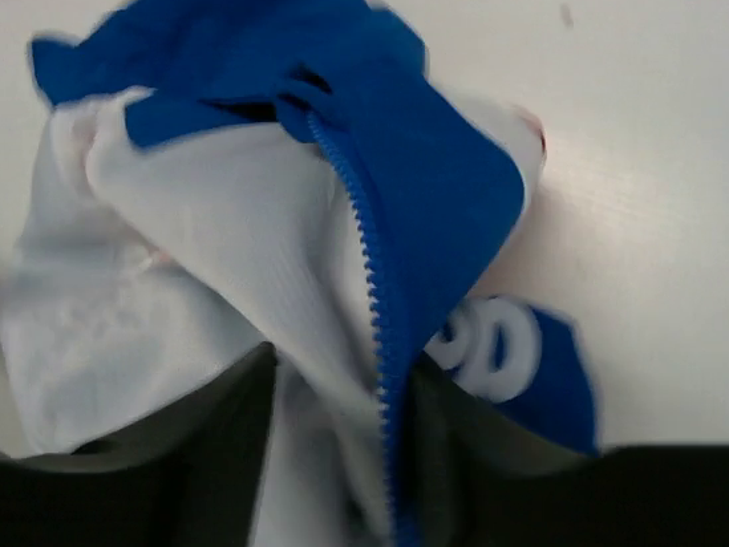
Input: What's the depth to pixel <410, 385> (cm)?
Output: approximately 11.1cm
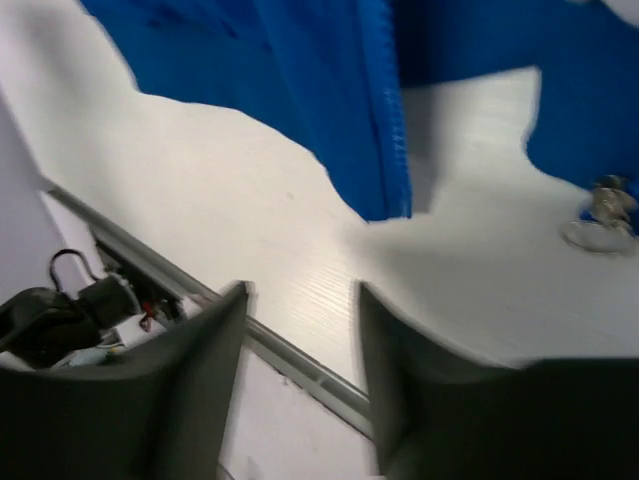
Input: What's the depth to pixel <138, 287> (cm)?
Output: approximately 50.9cm
